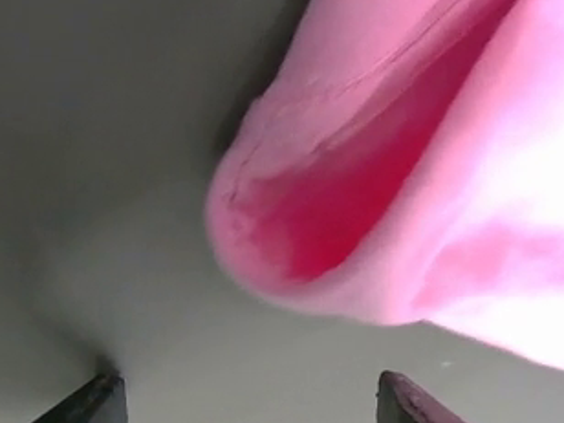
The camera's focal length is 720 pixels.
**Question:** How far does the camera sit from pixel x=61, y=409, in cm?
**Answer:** roughly 11.5 centimeters

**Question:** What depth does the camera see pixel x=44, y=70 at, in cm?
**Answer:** roughly 9.7 centimeters

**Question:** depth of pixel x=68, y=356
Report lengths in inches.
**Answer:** roughly 5.3 inches

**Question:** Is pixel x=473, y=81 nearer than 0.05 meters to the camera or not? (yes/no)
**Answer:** no

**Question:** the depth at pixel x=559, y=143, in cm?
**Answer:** roughly 13.6 centimeters

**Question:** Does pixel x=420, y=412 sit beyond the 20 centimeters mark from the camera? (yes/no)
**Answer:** no

